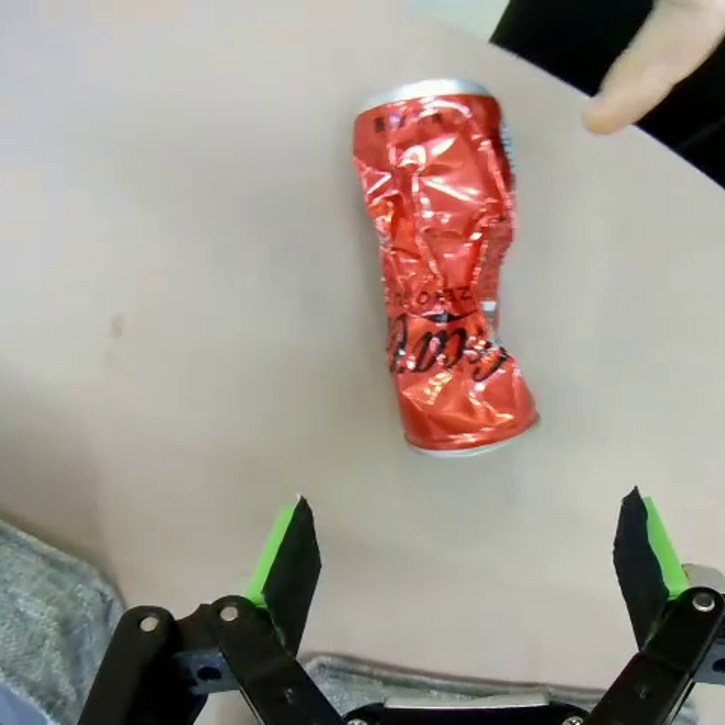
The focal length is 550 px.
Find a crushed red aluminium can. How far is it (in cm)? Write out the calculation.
Location: (444, 272)
Endpoints: (383, 277), (503, 257)
Span in pixels = sqrt((503 - 383)**2 + (277 - 257)**2) = 122 px
Physical span ~ 4.3 cm
Depth = focal length * physical span / span in pixels = 550 * 4.3 / 122 = 19.4 cm
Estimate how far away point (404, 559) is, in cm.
23.8
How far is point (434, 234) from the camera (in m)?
0.18
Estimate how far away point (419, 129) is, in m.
0.17
